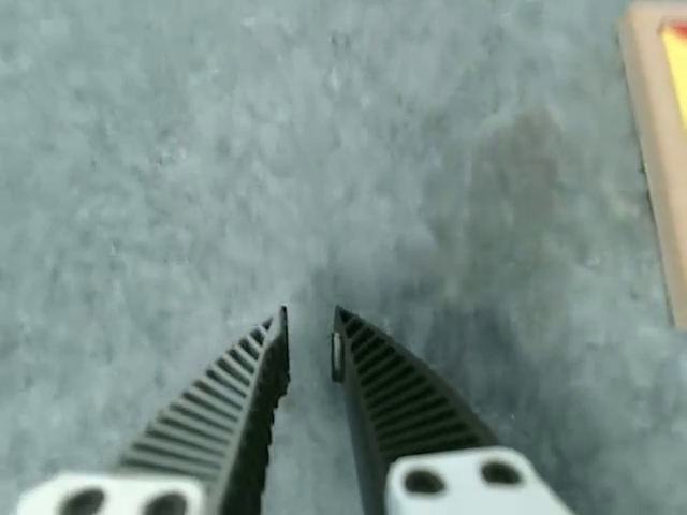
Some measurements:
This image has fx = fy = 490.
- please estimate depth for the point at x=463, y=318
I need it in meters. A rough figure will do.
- 0.15 m
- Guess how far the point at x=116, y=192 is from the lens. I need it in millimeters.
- 158 mm
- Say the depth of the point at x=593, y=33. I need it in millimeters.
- 176 mm
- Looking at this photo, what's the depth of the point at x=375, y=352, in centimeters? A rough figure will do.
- 11 cm
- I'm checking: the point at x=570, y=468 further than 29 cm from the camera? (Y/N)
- N
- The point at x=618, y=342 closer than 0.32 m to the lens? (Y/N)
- Y
